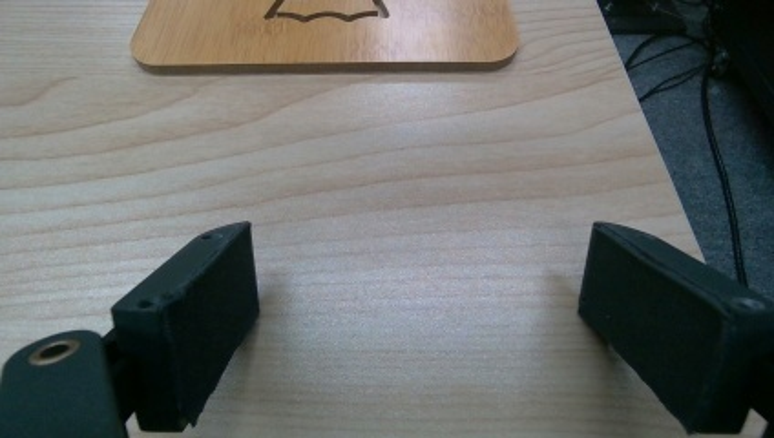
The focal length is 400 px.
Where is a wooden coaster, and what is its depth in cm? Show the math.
Location: (280, 35)
Edge pixels: (134, 35), (515, 35)
Size in pixels = 515 - 134 = 381 px
Actual size ≈ 14.0 cm
Distance from the camera = focal length × actual size / size in pixels = 400 × 14.0 / 381 = 14.7 cm
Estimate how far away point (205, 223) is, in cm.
11.2
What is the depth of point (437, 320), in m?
0.100
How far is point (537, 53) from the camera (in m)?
0.145
